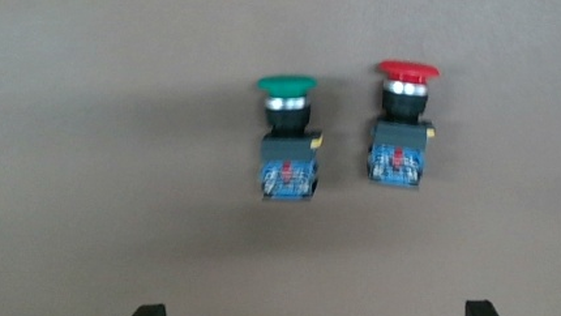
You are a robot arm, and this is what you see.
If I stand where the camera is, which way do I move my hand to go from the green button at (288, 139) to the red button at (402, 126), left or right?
Right
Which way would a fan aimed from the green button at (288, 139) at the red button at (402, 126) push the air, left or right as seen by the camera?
Right
